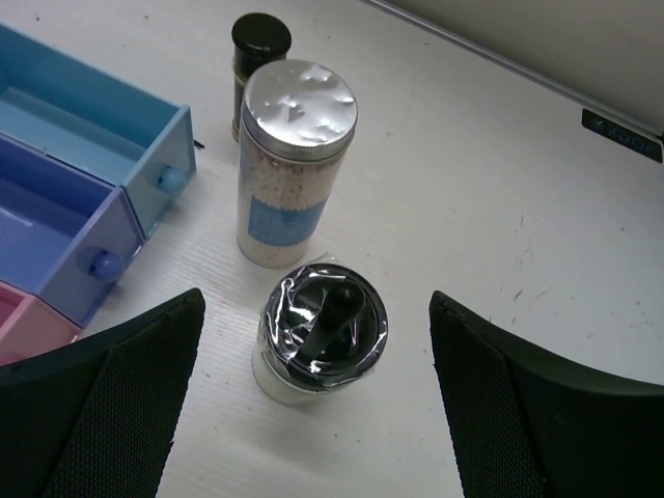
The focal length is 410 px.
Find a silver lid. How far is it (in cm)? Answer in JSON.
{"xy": [298, 106], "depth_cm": 19.9}
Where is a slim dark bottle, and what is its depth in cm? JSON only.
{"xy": [261, 38], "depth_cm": 27.4}
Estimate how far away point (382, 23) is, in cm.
47.2
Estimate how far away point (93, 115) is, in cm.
32.0
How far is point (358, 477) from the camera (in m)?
0.273
